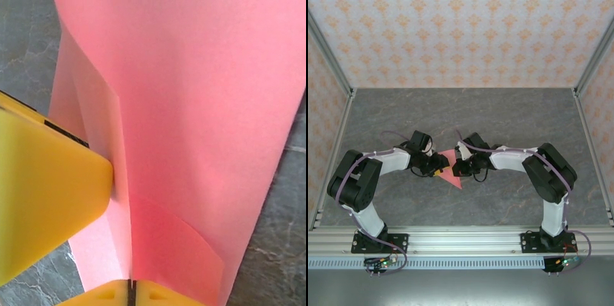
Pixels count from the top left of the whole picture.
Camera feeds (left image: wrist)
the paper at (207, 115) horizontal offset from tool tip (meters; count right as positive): 0.02
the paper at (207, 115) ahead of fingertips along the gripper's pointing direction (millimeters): 17
